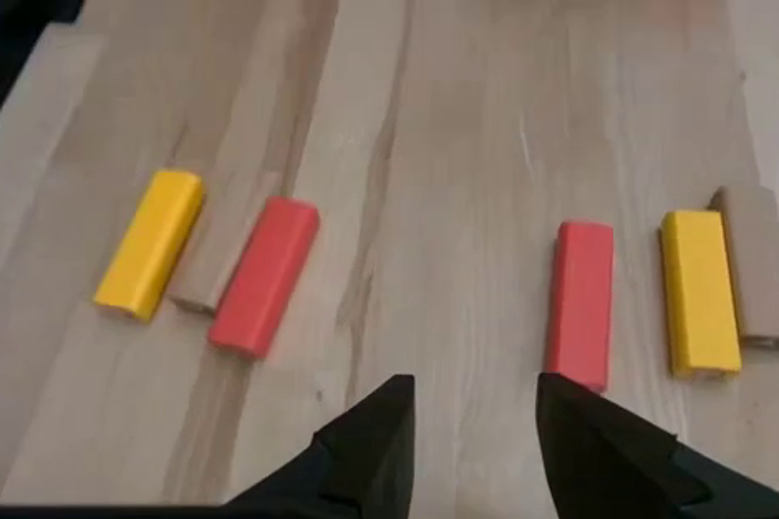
### If the tan block near (768, 322) and the yellow block near (146, 257) were accidentally swapped, on which side of the tan block near (768, 322) would the yellow block near (146, 257) then be, left or right?
Right

### If the arm must approach the tan block near (768, 322) from the side without crossing over the red block near (256, 297) in the image, should it come from the left or right?
Right

### If a hand at the photo's centre reaches for the red block near (256, 297), does it go right or left?
Left

